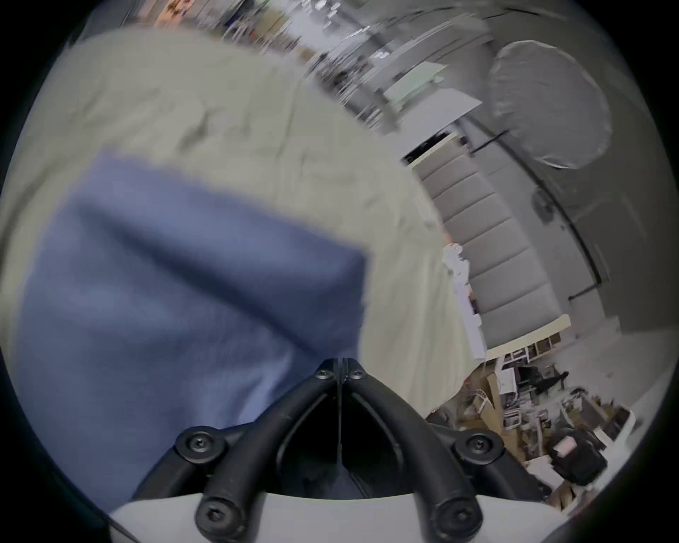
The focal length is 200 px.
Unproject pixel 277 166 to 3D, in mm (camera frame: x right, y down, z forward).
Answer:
(-76, -130, 218)

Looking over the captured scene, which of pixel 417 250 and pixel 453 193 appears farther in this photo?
pixel 453 193

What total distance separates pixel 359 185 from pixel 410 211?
0.261 meters

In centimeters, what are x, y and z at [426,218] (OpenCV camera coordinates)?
(31.6, -19.6, 67.6)

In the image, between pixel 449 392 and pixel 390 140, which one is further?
pixel 390 140

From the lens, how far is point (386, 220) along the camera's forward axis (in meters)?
0.393

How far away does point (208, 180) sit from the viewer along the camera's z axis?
137 millimetres

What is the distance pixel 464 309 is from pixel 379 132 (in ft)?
12.304

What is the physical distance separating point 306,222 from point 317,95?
0.701 metres

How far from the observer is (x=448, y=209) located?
892 mm

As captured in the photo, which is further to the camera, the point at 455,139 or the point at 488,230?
the point at 455,139

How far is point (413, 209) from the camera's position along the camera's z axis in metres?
0.621

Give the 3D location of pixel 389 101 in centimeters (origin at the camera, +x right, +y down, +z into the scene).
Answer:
(85.9, -298.1, 260.5)

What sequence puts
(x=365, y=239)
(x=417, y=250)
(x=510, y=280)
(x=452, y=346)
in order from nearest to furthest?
(x=365, y=239)
(x=452, y=346)
(x=417, y=250)
(x=510, y=280)

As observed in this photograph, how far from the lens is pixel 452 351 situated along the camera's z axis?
36.6 centimetres

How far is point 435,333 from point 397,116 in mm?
3667

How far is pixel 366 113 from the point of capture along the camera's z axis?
12.249 feet

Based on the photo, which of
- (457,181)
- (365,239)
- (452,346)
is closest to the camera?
(365,239)

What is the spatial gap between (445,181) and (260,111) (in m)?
1.001

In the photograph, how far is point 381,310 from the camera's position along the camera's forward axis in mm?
246

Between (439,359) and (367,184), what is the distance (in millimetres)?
380

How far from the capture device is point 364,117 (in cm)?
378.7

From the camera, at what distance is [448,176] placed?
35.87 inches
